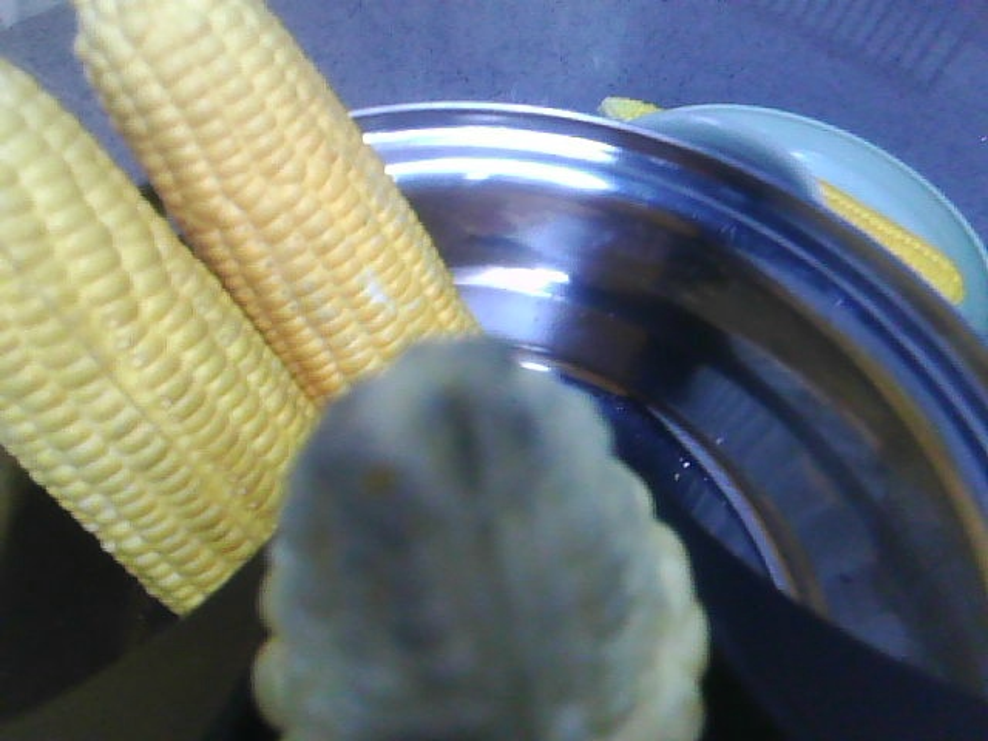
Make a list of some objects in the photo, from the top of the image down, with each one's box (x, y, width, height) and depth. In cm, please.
stainless steel bowl: [0, 103, 988, 609], 22.0 cm
light blue plate: [631, 103, 357, 230], 41.9 cm

